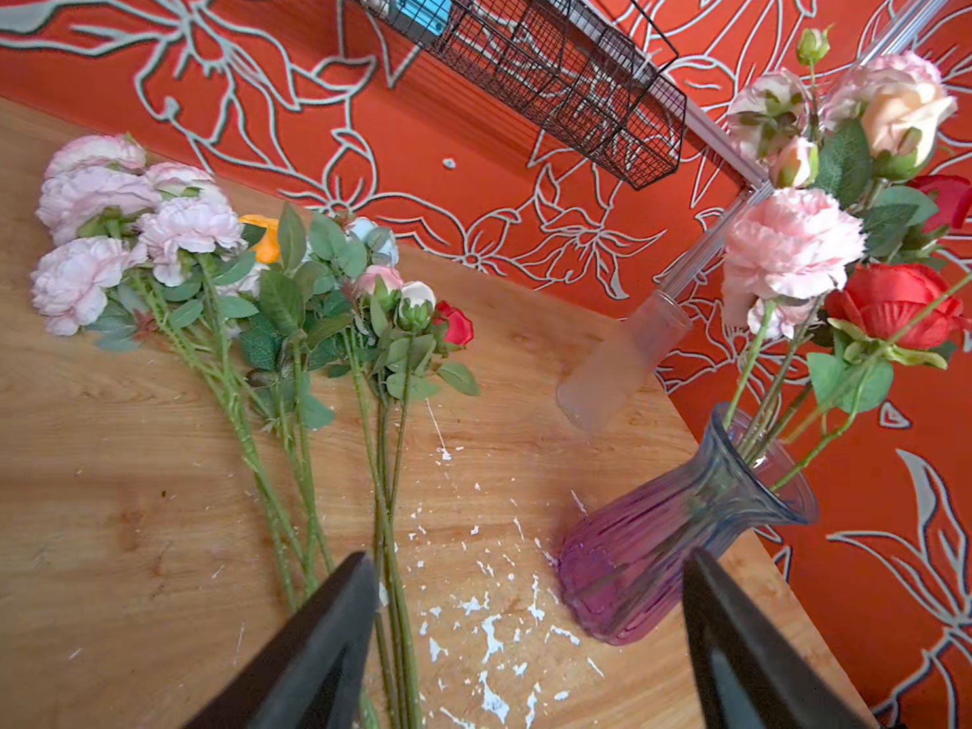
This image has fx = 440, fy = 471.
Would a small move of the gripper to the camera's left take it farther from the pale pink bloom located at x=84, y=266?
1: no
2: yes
1
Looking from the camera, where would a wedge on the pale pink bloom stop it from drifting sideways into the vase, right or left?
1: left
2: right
2
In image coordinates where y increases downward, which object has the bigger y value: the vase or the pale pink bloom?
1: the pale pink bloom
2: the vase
2
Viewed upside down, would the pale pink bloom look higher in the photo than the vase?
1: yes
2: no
2
